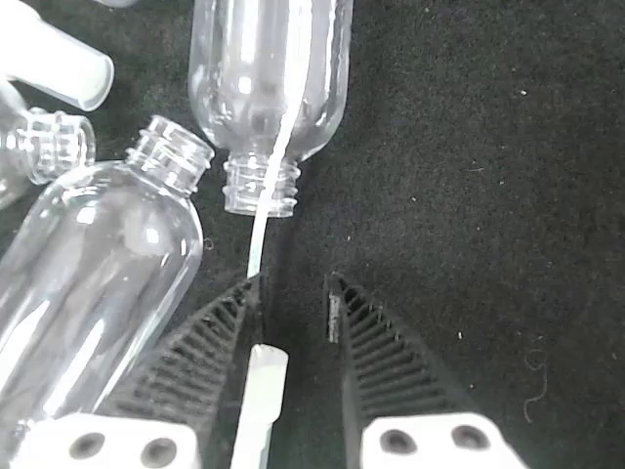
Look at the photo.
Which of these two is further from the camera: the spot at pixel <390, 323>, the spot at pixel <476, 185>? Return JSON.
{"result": "spot at pixel <476, 185>"}
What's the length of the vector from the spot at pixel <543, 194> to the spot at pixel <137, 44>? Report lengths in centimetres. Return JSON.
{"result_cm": 13.2}
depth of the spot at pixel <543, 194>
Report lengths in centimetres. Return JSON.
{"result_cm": 13.5}
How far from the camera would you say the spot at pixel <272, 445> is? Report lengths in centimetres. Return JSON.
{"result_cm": 12.9}
